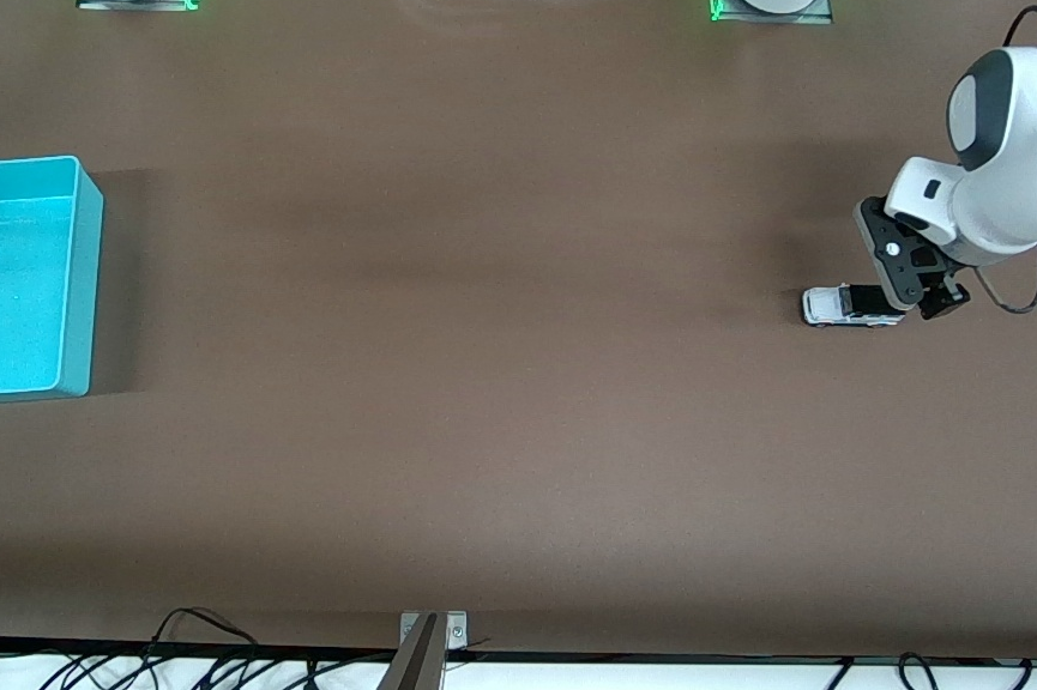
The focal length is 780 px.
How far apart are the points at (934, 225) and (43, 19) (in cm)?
126.7
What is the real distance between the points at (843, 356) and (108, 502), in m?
0.997
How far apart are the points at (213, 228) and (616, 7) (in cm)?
71.5
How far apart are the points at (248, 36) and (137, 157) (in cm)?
25.9
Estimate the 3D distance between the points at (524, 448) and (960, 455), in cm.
57.4
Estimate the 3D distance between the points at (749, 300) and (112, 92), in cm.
99.8
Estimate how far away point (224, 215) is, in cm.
113.5
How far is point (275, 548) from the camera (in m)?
0.990
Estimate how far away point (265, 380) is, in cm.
106.0
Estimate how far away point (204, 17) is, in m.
1.241
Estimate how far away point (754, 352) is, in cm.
107.0
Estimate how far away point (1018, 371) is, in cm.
106.4
